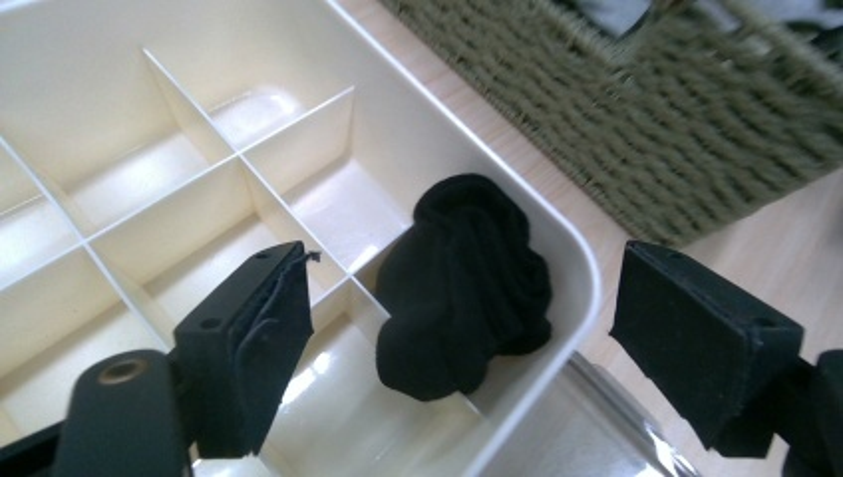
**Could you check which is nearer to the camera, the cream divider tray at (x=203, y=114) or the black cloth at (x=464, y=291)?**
the black cloth

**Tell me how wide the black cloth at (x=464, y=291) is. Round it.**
approx. 6 cm

